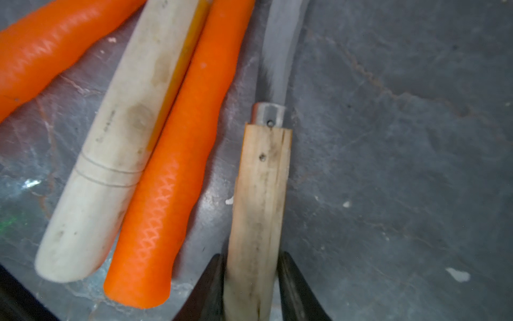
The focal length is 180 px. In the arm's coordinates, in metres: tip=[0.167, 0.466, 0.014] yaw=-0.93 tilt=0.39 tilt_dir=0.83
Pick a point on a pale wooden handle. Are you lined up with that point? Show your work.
Pale wooden handle: pixel (261, 181)
Where the gripper would land: (253, 262)
Gap right in the picture ≈ 0.004 m
Gap up in the picture ≈ 0.044 m
Picture right, in the arm's axes = (cos(yaw), sin(yaw)) = (cos(-0.93), sin(-0.93)) = (0.598, -0.802)
Picture up, in the arm's axes = (-sin(yaw), cos(yaw)) = (0.802, 0.598)
Move = gap right * picture right + gap up * picture up = 0.004 * (0.598, -0.802) + 0.044 * (0.802, 0.598) = (0.038, 0.023) m
Goal = tip + move = (0.167, 0.466) + (0.038, 0.023) = (0.205, 0.489) m
Length of the move = sqrt(0.038^2 + 0.023^2) = 0.044 m
Lined up (within 0.02 m)? 0.044 >= 0.02, so no
